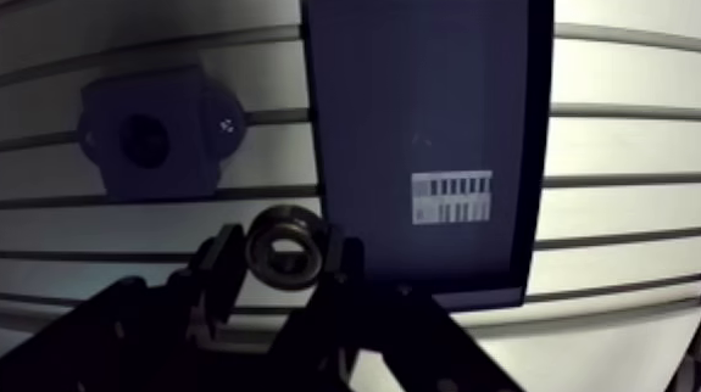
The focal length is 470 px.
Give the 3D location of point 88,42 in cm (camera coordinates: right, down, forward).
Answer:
(-16.7, -9.7, 25.1)

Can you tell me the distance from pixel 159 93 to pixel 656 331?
0.430m

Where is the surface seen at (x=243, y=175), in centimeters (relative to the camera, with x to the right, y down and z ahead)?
(-6.8, -1.3, 29.2)

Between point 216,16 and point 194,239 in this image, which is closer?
point 216,16

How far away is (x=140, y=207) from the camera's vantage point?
30.6 cm

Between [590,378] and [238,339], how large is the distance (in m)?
0.313

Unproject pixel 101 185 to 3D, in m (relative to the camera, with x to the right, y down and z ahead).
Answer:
(-0.177, -0.007, 0.298)

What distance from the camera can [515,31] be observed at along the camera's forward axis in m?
0.238

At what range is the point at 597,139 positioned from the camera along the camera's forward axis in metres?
0.273

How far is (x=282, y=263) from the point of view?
181 millimetres

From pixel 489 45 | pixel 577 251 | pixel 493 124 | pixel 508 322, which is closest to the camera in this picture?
pixel 489 45

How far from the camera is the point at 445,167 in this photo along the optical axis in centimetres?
27.9

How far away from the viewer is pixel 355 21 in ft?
0.790

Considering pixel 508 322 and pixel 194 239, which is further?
pixel 508 322

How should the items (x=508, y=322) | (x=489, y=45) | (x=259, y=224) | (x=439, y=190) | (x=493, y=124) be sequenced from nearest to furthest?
(x=259, y=224), (x=489, y=45), (x=493, y=124), (x=439, y=190), (x=508, y=322)

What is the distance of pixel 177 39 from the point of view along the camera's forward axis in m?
0.255

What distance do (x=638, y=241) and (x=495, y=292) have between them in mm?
130

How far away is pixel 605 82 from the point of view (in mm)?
255

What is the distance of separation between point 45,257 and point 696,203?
0.535m

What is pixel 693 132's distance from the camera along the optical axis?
0.266 meters

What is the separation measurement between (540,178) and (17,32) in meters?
0.354

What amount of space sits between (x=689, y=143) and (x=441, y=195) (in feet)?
0.626
